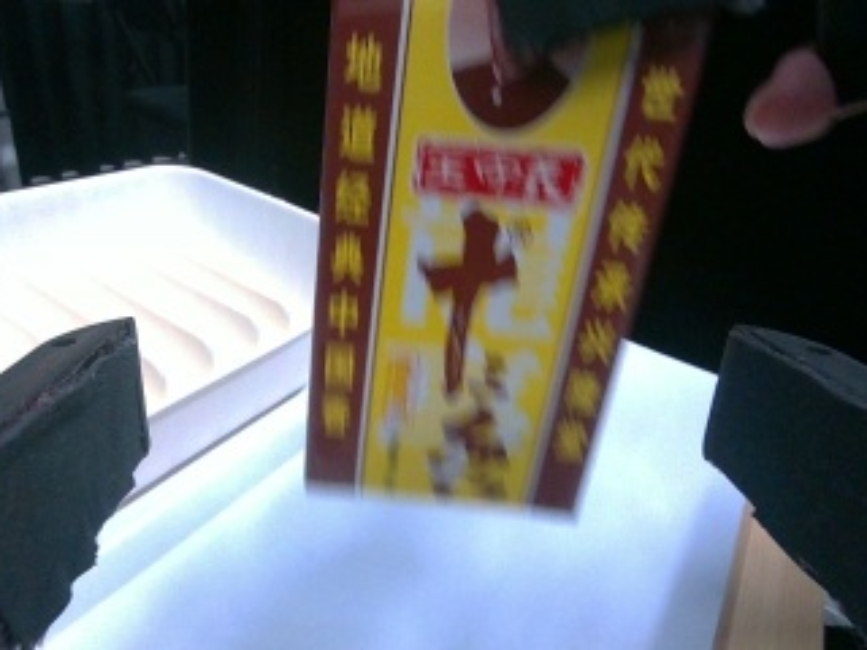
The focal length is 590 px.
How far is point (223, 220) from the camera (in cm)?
35.0
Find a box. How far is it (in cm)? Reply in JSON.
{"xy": [499, 150], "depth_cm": 9.8}
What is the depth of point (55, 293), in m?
0.291
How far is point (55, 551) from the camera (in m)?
0.066
